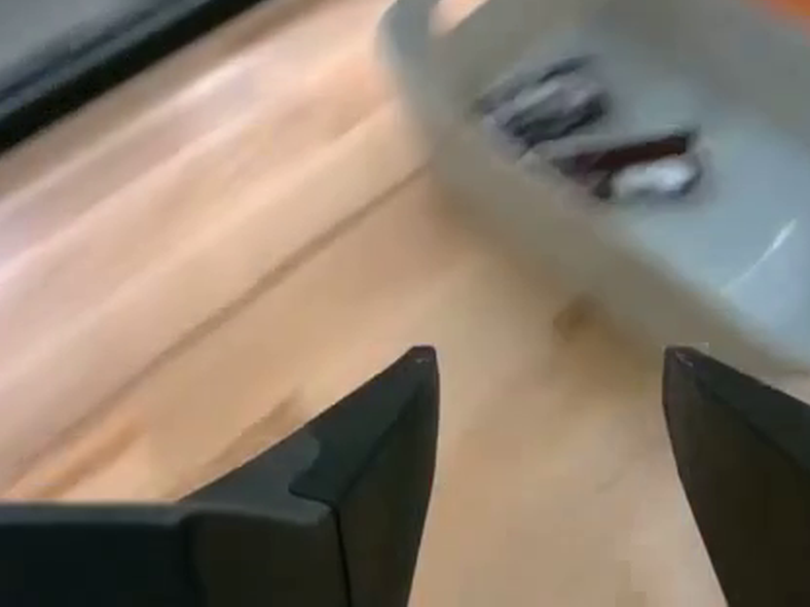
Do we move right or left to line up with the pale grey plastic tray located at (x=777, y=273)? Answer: right
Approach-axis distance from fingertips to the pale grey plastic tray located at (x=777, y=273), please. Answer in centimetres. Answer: 15.0 cm
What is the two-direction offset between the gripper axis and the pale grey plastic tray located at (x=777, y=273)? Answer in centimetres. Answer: 10.7 cm right and 3.9 cm down
